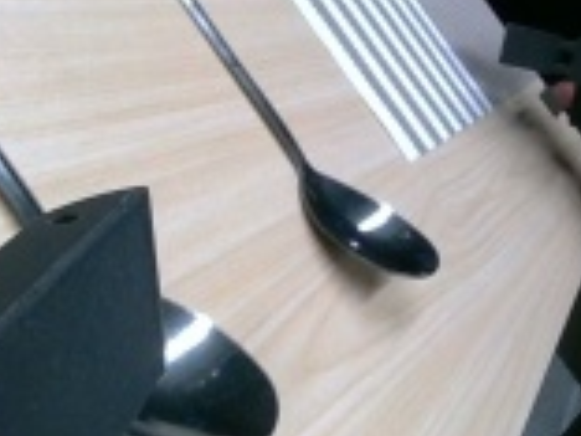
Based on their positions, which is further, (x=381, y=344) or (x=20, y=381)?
(x=381, y=344)

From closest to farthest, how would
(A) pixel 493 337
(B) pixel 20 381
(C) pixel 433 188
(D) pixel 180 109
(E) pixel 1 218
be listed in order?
(B) pixel 20 381, (E) pixel 1 218, (D) pixel 180 109, (A) pixel 493 337, (C) pixel 433 188

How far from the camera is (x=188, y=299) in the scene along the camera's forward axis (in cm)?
19.7

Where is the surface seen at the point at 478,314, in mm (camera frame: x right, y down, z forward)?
(70, 36, 296)

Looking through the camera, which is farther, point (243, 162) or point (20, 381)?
point (243, 162)

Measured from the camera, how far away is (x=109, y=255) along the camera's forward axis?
0.08m

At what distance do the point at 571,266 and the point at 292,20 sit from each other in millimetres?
193

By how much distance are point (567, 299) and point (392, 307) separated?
15.0cm

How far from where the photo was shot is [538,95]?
54.6 centimetres

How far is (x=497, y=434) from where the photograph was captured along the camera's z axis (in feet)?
0.85

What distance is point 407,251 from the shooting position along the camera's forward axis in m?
0.25

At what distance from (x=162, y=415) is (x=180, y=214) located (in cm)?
7.7

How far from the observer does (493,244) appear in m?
0.34

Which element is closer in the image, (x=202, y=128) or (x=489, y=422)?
(x=202, y=128)

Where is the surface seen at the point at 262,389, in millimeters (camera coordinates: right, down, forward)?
(-5, 33, 164)

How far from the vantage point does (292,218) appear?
0.805 ft

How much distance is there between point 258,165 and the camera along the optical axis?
0.815 feet

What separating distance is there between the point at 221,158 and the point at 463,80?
0.24 m

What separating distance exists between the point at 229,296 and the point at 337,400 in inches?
1.55

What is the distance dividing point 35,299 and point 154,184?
14.4cm

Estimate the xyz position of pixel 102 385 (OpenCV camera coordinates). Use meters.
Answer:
(-0.017, 0.016, 0.082)

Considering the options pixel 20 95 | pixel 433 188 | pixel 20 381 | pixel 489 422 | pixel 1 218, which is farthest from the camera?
pixel 433 188

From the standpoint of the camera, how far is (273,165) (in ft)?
0.83
